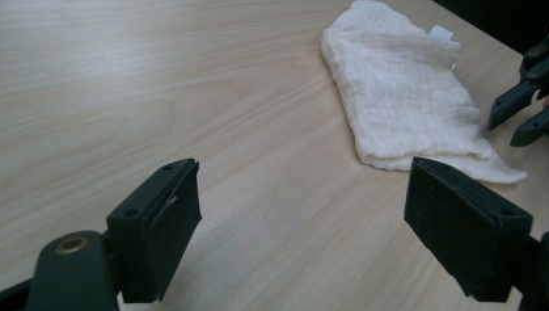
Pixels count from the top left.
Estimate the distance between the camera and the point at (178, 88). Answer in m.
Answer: ~0.189 m
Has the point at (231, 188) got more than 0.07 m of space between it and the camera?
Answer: yes
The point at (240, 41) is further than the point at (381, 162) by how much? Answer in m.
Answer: ~0.045 m
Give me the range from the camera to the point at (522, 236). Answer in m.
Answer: ~0.062 m
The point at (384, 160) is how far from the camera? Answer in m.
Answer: ~0.203 m
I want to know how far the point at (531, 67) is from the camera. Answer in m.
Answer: ~0.233 m
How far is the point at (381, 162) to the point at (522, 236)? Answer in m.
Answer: ~0.142 m
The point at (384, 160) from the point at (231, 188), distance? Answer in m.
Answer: ~0.114 m
